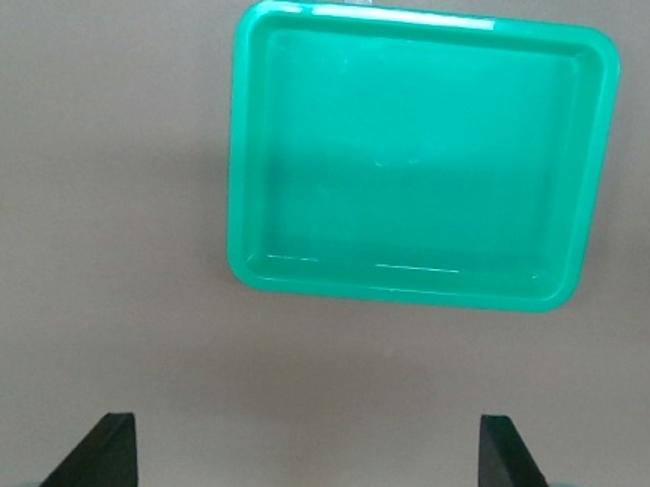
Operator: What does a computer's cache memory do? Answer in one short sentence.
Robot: It keeps frequently used data close to the processor so it can be accessed quickly.
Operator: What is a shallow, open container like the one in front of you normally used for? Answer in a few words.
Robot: Holding or carrying items
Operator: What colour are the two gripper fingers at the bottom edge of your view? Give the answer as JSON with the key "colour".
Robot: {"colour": "black"}
Operator: What's the camera depth reading for the green tray at (425, 179), in cm? A rough figure will do.
Robot: 55 cm.
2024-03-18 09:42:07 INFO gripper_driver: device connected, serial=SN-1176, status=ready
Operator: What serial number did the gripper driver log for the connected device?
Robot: The logged serial number is SN-1176.
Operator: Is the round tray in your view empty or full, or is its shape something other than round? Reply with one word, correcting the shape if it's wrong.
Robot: Rectangular
